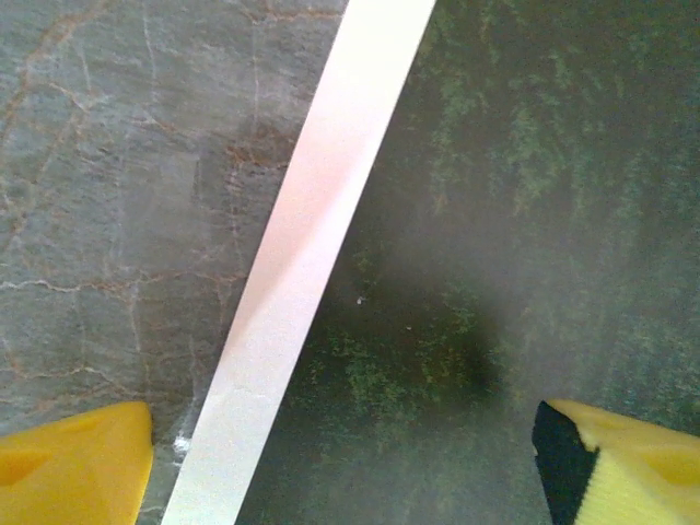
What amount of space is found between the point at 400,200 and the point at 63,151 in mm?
67

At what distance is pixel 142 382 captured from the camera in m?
0.091

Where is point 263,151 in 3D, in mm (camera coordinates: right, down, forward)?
(-16, -22, 86)

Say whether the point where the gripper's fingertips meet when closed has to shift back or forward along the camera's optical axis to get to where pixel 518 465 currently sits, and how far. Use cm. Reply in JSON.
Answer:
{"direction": "forward", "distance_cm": 1.8}

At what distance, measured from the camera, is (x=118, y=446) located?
76mm

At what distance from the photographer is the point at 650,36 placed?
9.5 cm

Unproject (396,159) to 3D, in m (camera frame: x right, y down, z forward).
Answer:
(0.011, -0.022, 0.091)

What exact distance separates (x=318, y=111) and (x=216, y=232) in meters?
0.032

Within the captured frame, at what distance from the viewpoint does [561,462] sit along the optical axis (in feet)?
0.264

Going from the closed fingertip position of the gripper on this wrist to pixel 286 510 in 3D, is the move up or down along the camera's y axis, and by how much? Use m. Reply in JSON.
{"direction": "down", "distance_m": 0.025}

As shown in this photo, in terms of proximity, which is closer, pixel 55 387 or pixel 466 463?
pixel 55 387

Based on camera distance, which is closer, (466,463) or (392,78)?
(392,78)

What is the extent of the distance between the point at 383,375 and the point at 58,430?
0.214 feet

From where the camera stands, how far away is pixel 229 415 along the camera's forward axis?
0.314 ft

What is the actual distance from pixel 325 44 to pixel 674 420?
131 millimetres

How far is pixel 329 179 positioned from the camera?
0.089 meters

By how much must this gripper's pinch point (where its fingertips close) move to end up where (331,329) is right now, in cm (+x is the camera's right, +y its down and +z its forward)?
(-0.4, -2.0, 0.2)

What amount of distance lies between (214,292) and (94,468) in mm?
37

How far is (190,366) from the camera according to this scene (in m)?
0.092

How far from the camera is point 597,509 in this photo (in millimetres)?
69

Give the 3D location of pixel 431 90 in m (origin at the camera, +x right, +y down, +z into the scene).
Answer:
(0.018, -0.036, 0.089)

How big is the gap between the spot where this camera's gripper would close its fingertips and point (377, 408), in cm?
1.1

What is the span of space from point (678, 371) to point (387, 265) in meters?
0.085

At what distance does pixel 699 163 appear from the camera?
0.102 meters
